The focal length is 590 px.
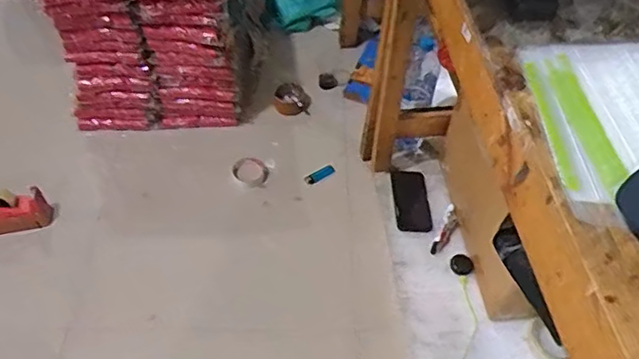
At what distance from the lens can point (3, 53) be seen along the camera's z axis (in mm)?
1311

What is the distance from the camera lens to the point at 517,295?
118.3 centimetres

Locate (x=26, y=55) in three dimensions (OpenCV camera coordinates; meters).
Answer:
(-0.655, -0.277, 1.311)

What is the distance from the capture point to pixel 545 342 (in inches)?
45.44

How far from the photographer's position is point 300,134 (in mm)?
1593

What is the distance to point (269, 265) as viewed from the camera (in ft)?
4.30

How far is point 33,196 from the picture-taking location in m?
1.27

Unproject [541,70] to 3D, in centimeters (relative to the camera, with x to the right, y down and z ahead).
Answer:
(23.5, -11.6, 63.3)

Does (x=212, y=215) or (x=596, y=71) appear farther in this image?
(x=212, y=215)

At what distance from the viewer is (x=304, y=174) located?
4.826ft

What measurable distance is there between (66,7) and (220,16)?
1.028 feet

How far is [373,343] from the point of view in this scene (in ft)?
3.92

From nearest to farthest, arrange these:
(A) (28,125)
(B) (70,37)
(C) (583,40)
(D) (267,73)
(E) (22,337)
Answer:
1. (C) (583,40)
2. (E) (22,337)
3. (B) (70,37)
4. (A) (28,125)
5. (D) (267,73)

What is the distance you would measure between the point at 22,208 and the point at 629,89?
117.3cm

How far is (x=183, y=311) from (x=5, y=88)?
682 millimetres

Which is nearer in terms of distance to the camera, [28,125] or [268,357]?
[268,357]

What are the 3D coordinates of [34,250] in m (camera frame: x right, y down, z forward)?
(-0.591, 0.148, 1.221)

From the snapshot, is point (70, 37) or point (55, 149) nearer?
point (70, 37)

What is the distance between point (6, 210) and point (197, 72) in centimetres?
52.0

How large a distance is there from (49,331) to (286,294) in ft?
1.55

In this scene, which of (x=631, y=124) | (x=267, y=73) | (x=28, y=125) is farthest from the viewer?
(x=267, y=73)

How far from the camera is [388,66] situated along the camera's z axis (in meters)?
1.25

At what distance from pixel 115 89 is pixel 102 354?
613 millimetres
